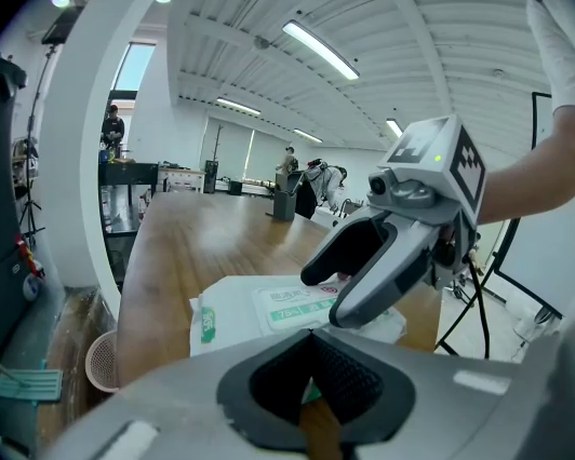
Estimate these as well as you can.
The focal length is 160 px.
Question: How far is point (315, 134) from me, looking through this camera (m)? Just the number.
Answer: 4.82

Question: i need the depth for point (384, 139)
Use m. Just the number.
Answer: 3.46

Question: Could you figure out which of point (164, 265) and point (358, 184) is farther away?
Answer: point (358, 184)

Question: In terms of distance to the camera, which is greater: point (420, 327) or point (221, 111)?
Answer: point (221, 111)

